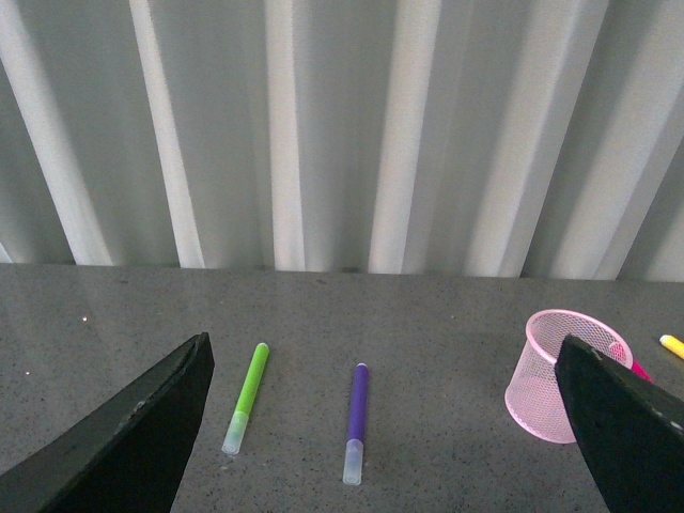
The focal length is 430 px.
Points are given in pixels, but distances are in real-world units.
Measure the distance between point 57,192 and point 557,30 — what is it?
2.155 feet

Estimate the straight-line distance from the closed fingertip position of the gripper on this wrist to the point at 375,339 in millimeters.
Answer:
434

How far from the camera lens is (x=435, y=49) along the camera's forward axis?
0.477 m

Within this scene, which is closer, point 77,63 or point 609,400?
point 609,400

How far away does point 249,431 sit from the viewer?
0.405 metres

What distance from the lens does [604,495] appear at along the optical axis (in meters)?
0.084

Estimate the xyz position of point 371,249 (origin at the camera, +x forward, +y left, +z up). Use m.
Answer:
(0.660, -0.046, 0.020)

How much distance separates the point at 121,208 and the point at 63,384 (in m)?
0.277

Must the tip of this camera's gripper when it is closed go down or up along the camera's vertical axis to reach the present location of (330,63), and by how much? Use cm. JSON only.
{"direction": "up", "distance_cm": 25.6}

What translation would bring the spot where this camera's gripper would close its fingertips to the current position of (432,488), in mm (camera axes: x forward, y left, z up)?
(263, -69, -174)

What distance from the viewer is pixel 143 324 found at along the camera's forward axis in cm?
53.3

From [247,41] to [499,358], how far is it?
19.13 inches

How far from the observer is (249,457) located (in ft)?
1.249

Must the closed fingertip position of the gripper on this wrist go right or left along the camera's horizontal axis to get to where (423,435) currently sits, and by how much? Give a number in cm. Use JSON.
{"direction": "right", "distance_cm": 7.0}

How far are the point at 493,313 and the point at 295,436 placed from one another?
1.068 feet

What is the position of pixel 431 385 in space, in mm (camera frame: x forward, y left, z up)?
(468, -98, -135)

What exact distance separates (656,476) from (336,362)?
430mm

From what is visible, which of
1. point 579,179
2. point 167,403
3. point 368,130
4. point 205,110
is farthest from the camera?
point 579,179

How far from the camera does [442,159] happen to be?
58.2cm

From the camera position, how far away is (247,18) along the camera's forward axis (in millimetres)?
491

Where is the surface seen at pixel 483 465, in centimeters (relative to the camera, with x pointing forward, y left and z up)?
(38.7, -12.9, -18.5)

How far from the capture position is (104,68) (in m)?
0.519

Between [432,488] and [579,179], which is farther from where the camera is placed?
[579,179]

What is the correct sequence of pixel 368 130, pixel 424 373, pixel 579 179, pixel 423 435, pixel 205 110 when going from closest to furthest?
1. pixel 423 435
2. pixel 424 373
3. pixel 205 110
4. pixel 368 130
5. pixel 579 179

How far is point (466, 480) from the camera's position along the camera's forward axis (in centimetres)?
37.3

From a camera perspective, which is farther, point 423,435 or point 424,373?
point 424,373

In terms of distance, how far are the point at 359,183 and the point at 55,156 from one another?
40.1 centimetres
